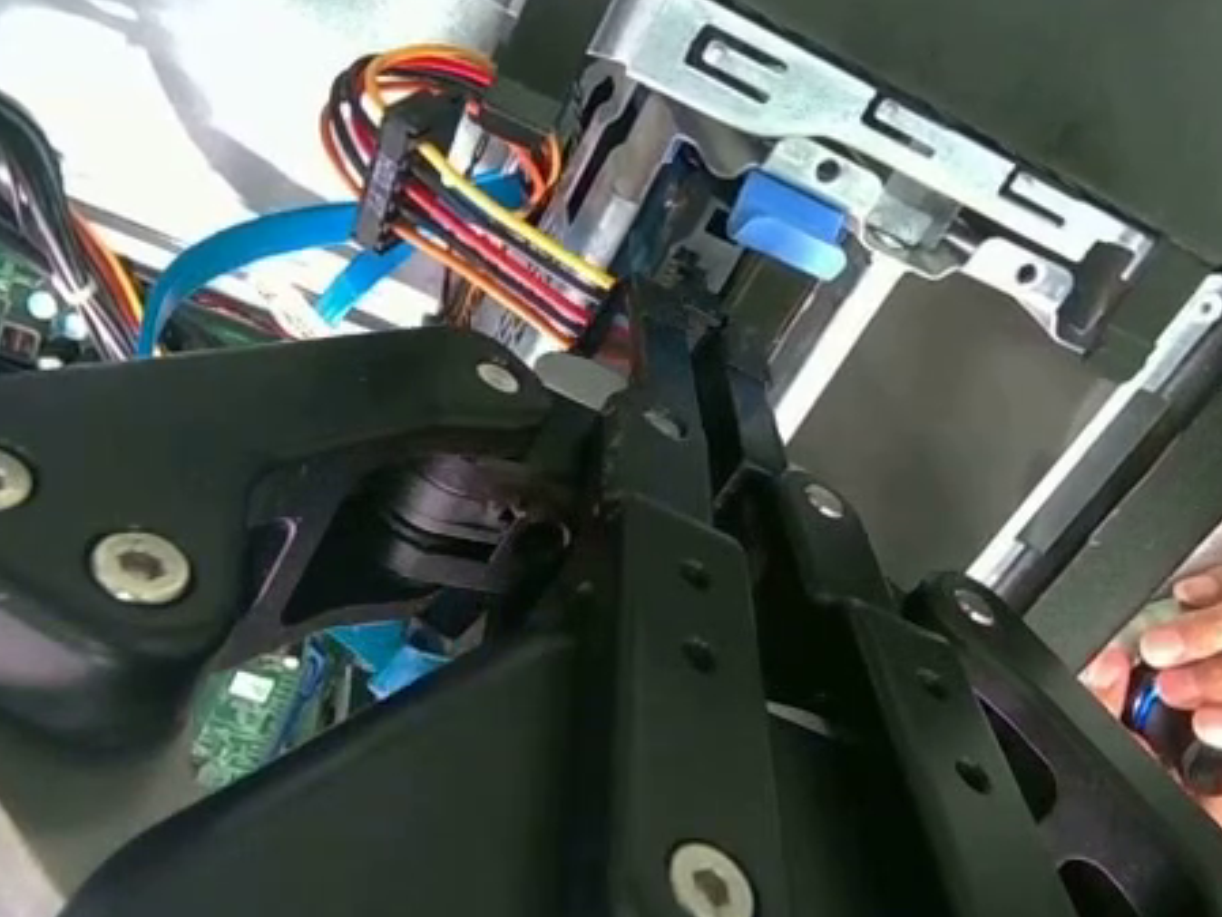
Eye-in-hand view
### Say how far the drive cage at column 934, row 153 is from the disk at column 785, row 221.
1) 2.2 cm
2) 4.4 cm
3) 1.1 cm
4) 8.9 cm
1)

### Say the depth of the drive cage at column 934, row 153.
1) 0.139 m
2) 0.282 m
1)

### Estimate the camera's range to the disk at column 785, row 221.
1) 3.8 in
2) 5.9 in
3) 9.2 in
2)

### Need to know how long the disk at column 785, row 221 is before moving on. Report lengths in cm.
1.7 cm

